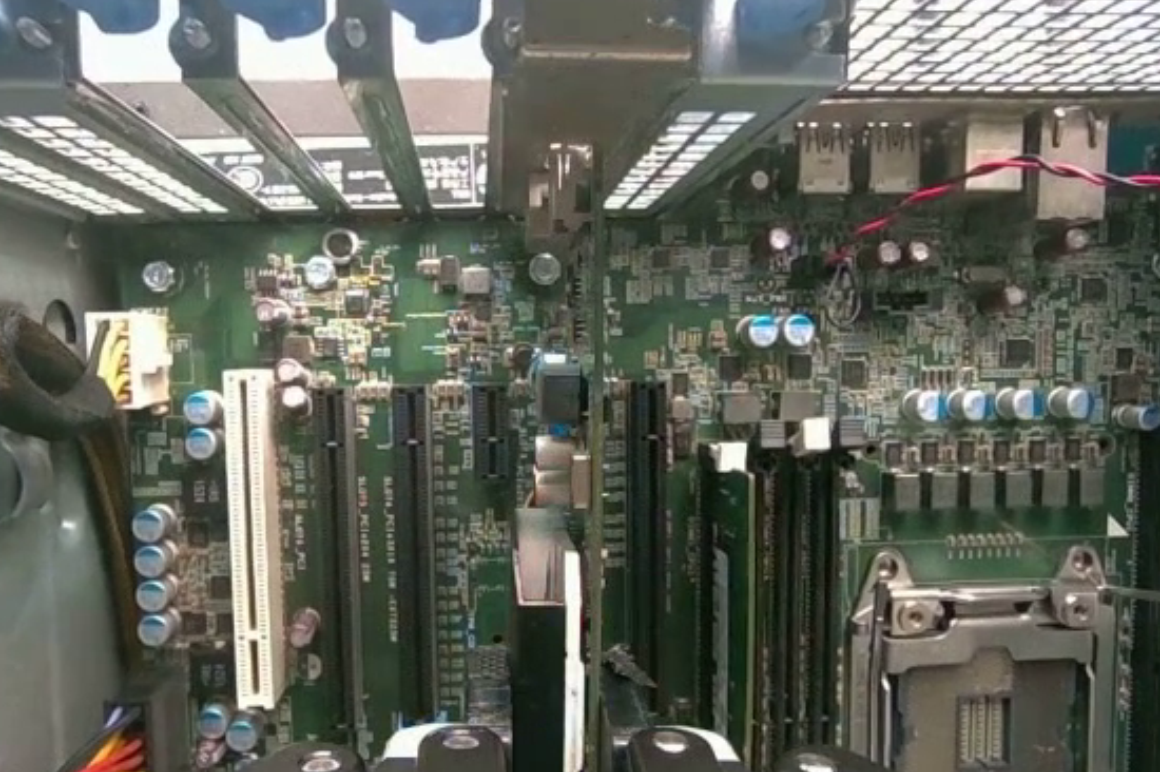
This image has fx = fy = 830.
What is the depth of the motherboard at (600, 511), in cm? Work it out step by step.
Actual span ≈ 27.3 cm
Edges: (136, 497), (1133, 529)
Span in pixels = √((1133 - 136)² + (529 - 497)²) = 998 px
Depth = focal length · actual span / span in pixels = 830 · 27.3 / 998 = 22.7 cm
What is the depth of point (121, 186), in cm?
17.2
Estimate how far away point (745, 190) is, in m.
0.217
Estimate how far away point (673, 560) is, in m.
0.224
